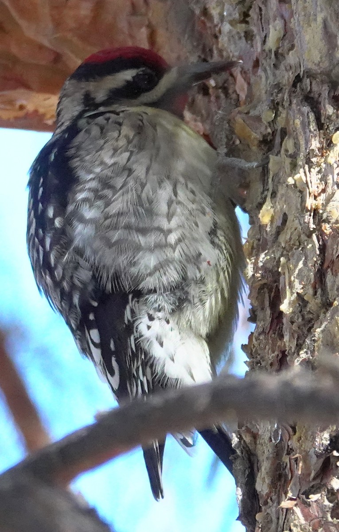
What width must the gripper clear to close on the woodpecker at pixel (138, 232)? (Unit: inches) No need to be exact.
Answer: Approx. 3 inches.
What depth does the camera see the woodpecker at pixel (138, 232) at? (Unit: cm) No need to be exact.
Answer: Approx. 35 centimeters.
